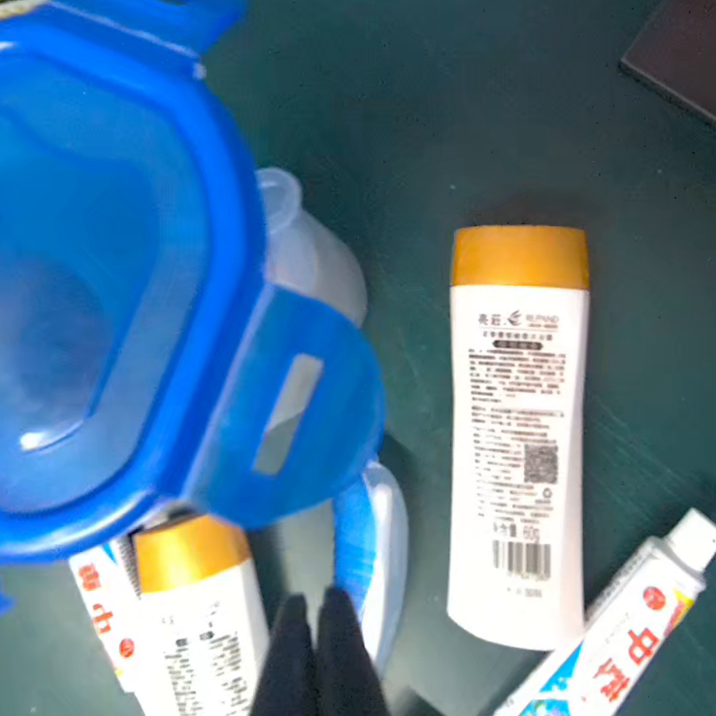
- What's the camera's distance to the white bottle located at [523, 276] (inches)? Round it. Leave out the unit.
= 8
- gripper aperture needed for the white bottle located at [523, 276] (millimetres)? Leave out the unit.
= 38
